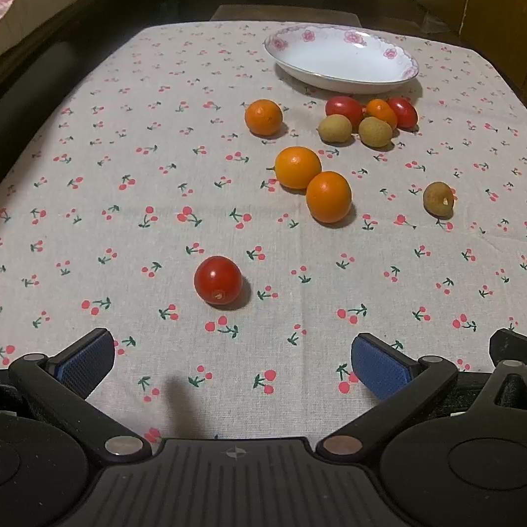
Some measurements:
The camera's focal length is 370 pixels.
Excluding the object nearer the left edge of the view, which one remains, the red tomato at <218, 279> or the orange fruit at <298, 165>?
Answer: The orange fruit
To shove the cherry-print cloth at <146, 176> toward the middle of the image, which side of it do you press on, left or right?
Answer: Left
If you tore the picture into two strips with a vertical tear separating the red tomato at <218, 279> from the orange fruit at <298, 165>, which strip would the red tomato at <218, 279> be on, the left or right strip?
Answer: Left
